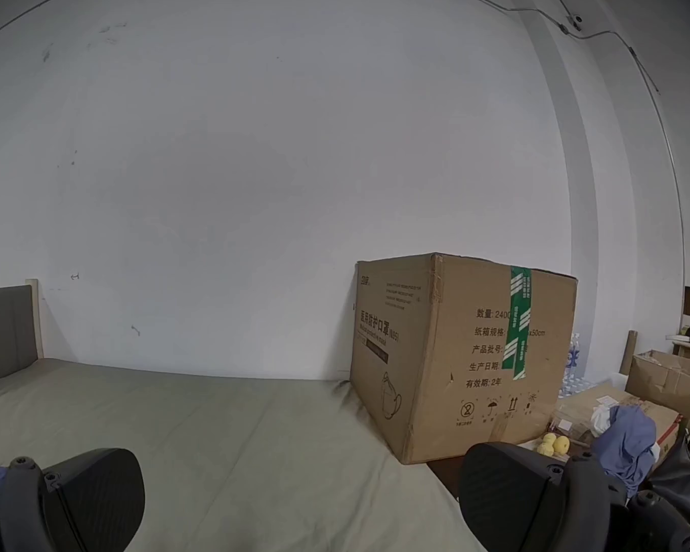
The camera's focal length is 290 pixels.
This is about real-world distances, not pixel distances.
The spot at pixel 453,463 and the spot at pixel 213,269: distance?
Around 1043 millimetres.
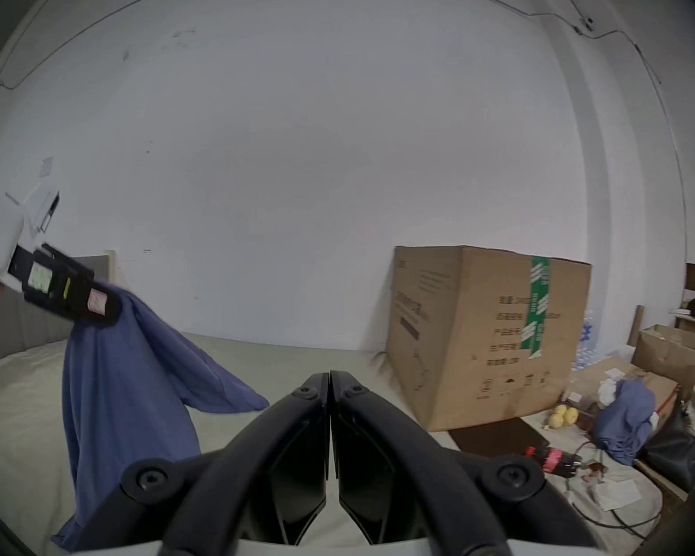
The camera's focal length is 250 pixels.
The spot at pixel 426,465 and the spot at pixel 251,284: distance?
Around 1157 millimetres.
